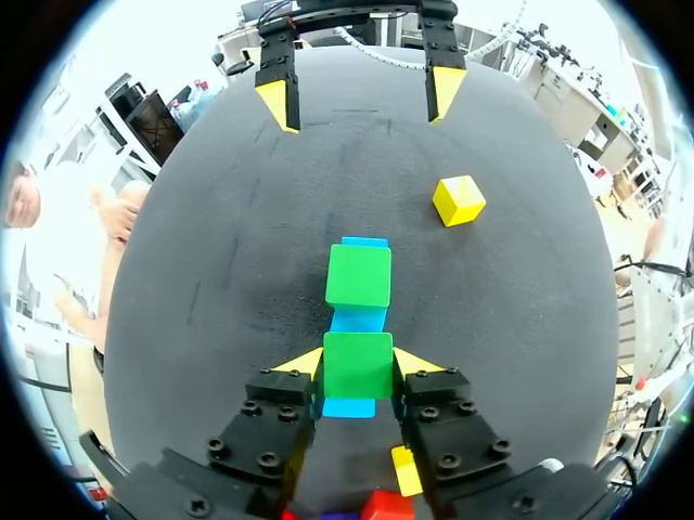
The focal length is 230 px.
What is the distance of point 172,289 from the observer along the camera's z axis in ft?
0.556

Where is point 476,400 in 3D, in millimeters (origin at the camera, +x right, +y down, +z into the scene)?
(90, 103, 133)

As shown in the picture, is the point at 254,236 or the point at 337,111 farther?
the point at 337,111

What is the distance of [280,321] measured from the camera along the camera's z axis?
160mm

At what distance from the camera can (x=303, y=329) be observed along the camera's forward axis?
157 mm

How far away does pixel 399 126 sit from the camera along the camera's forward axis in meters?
0.232

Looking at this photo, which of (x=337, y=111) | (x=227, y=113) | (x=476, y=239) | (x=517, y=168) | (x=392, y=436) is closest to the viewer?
(x=392, y=436)

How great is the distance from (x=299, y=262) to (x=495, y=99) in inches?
17.04

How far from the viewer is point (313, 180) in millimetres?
204

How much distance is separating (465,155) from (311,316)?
23.0 centimetres

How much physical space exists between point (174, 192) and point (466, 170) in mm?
353

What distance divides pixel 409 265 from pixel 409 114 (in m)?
0.208

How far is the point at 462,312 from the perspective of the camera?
15.8 centimetres

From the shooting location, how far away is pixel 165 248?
0.610 ft

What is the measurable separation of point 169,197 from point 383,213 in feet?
0.884

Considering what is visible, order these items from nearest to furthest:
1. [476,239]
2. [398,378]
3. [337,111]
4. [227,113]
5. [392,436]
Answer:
[398,378], [392,436], [476,239], [337,111], [227,113]

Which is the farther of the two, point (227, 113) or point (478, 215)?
point (227, 113)

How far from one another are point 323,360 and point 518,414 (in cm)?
17.3

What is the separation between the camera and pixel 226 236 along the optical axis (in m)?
0.186

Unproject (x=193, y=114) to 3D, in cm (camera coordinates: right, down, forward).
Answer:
(-125.1, -115.0, 111.3)

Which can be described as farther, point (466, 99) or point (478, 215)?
point (466, 99)

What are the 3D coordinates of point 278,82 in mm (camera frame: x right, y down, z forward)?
(-49, -112, 101)

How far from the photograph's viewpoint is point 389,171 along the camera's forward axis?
205mm
